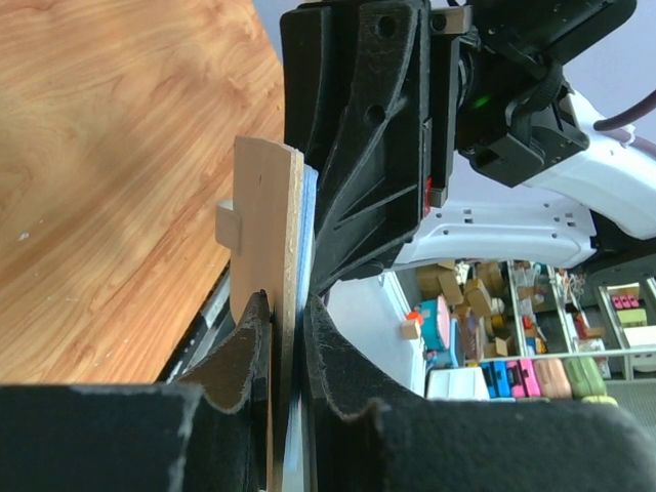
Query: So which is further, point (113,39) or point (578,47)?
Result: Point (113,39).
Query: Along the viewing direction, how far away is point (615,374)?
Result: 390.5 centimetres.
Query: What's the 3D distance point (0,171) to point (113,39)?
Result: 16.4 centimetres.
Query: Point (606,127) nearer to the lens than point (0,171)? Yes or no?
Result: No.
